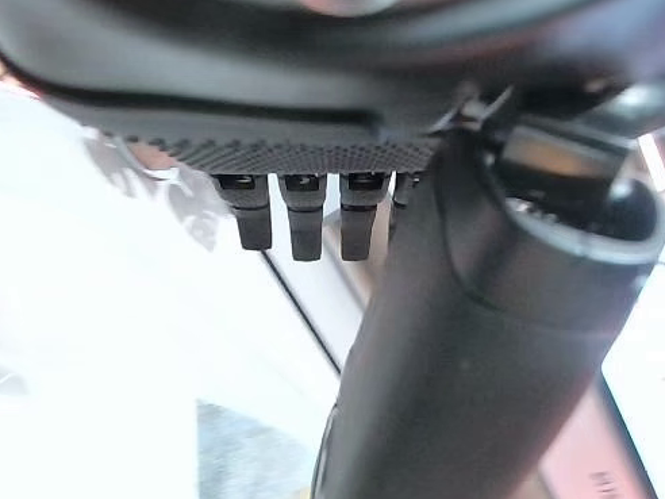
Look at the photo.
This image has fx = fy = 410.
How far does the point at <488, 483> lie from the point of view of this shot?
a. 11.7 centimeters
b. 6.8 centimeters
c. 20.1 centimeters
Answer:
b. 6.8 centimeters
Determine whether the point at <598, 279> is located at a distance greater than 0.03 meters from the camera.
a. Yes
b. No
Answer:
a. Yes
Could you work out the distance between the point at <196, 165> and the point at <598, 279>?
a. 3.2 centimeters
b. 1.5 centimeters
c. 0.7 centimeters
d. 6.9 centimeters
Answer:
d. 6.9 centimeters
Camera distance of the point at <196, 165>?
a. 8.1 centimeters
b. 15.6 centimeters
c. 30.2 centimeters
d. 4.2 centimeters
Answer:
a. 8.1 centimeters
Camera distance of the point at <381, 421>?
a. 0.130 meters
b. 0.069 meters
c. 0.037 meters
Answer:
b. 0.069 meters
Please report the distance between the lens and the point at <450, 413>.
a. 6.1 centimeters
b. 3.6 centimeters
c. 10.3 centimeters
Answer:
a. 6.1 centimeters
